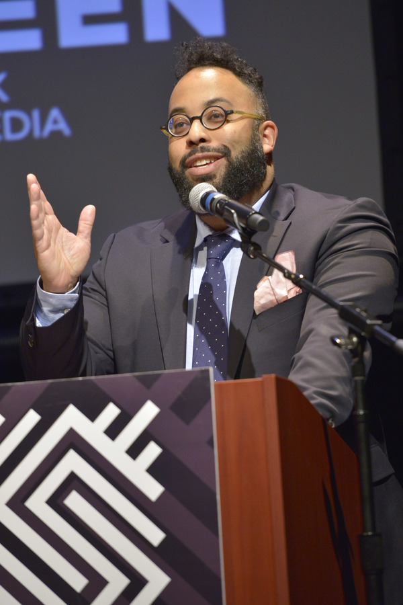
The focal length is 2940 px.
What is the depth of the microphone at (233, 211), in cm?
486.6
